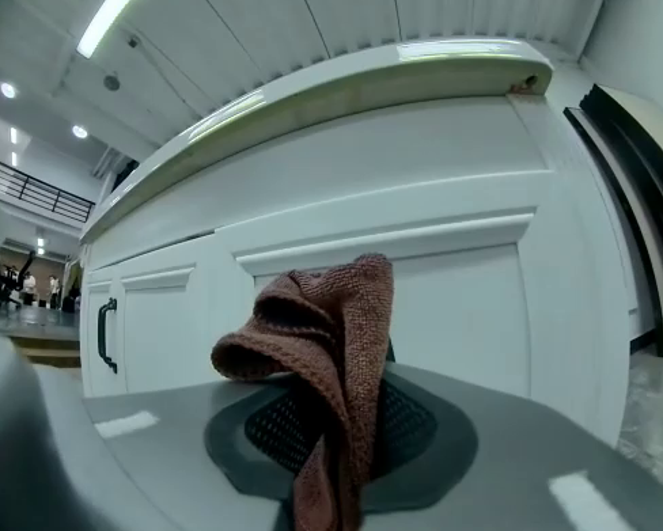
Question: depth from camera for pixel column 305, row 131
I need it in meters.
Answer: Maybe 0.183 meters.

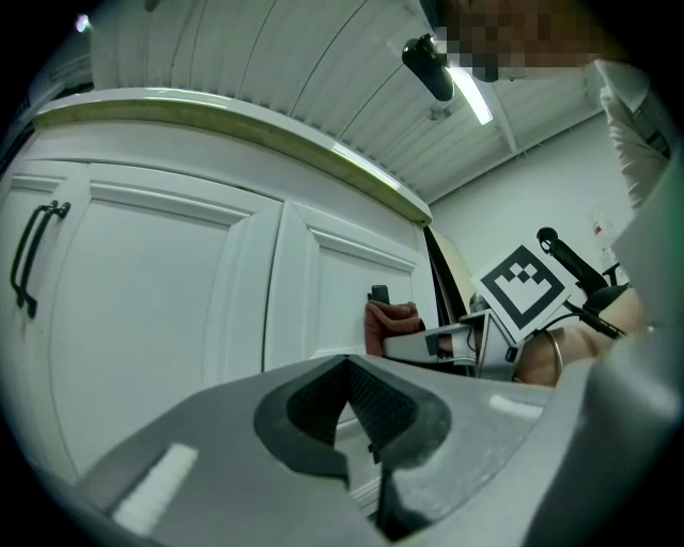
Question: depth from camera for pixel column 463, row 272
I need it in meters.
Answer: Maybe 1.789 meters.

